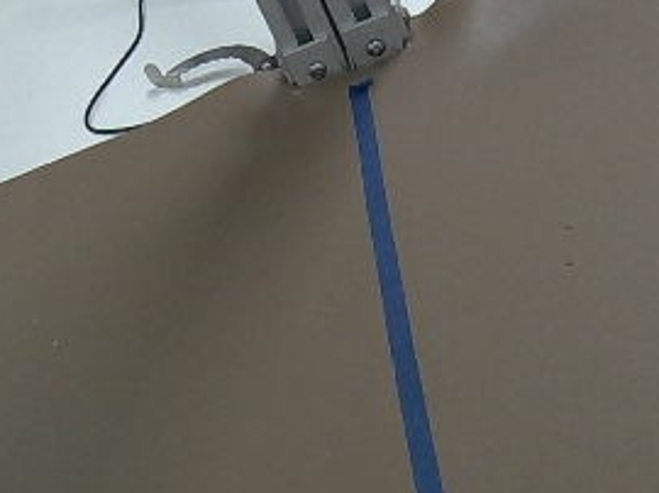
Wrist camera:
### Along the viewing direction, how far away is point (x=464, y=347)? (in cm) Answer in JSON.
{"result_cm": 44.5}

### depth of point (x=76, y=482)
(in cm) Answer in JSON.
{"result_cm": 47.5}

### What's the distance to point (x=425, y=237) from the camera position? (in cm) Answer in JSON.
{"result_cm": 49.8}

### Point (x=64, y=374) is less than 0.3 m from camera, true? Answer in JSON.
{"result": false}

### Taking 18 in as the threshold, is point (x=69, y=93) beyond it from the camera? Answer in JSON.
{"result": true}

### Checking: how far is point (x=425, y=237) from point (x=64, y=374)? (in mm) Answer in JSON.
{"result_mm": 181}

